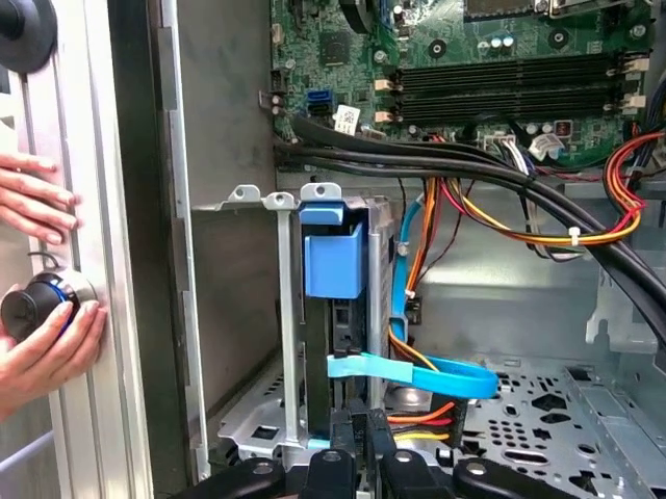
Input: How far away does the disk seen at 333,265 sit from the point where this was shot (inches)? Number only.
Output: 6.8
Input: depth check: point 393,313 vs point 524,245, which is farther
Output: point 524,245
Input: Find the distance between point 10,294 and the camera. I need it in inches. Number only.
Output: 14.4
Input: If I drew a straight line from the disk seen at 333,265 to the metal drive cage seen at 283,313, how long would it be (inches)? Number only.
Output: 1.3
Input: From where this photo was taken, how far away is point 151,367 (inches)? Number only.
Output: 7.2
Input: If I'm looking through this camera, how far away is the metal drive cage seen at 283,313 (inches)? Number only.
Output: 7.3
